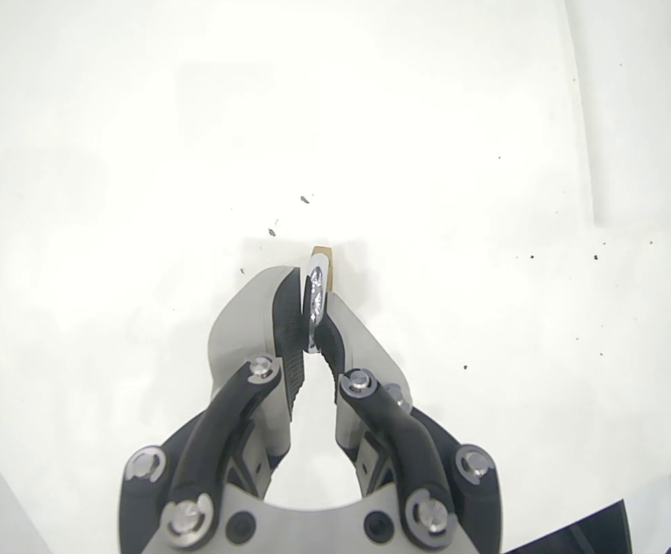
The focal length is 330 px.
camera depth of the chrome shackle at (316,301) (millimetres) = 109
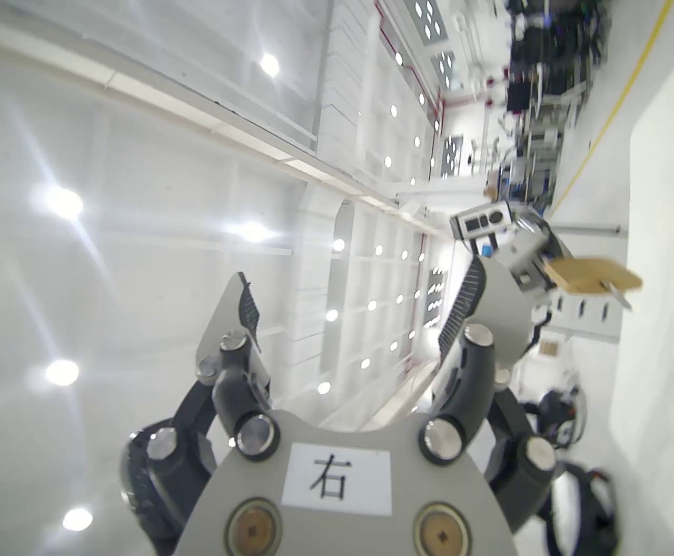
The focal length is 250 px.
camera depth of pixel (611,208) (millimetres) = 2403
